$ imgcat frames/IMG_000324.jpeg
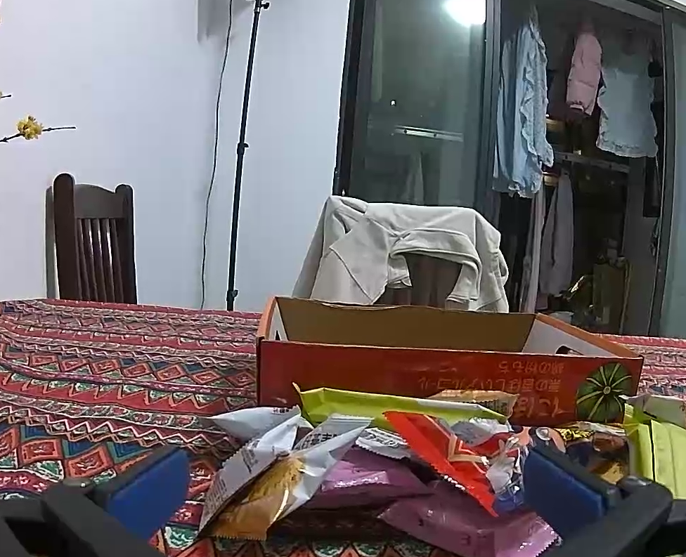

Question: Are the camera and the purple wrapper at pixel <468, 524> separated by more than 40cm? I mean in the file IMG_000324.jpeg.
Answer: nope

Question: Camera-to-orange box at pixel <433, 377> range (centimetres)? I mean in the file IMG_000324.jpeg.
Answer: 38.2cm

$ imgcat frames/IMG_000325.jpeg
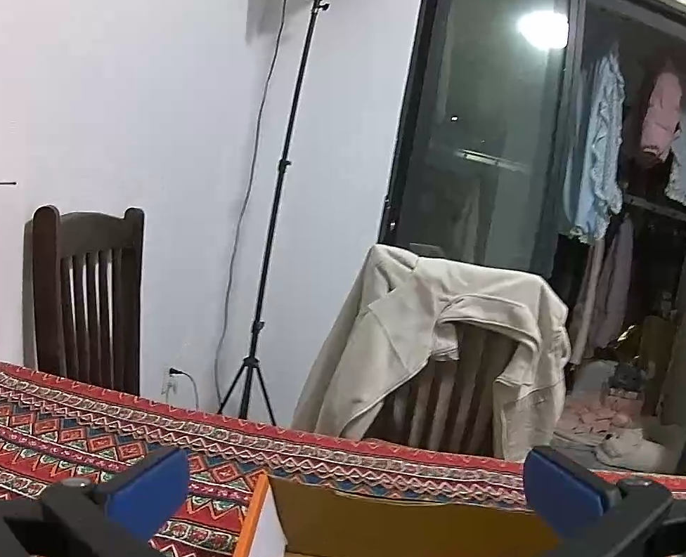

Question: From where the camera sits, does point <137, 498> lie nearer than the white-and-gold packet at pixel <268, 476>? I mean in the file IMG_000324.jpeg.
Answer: yep

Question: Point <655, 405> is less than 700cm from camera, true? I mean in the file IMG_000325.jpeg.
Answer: yep

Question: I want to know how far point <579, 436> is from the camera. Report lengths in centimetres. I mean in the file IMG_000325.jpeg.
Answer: 282.8cm

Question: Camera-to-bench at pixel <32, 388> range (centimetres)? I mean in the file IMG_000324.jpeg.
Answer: 40.7cm

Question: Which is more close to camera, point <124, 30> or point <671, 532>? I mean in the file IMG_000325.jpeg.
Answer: point <671, 532>

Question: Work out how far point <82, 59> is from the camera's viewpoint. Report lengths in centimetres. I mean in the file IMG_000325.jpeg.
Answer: 78.8cm

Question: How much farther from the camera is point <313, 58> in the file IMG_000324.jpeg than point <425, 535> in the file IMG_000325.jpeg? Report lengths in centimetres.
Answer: 165.0cm

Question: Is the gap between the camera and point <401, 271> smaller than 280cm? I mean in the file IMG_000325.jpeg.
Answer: yep

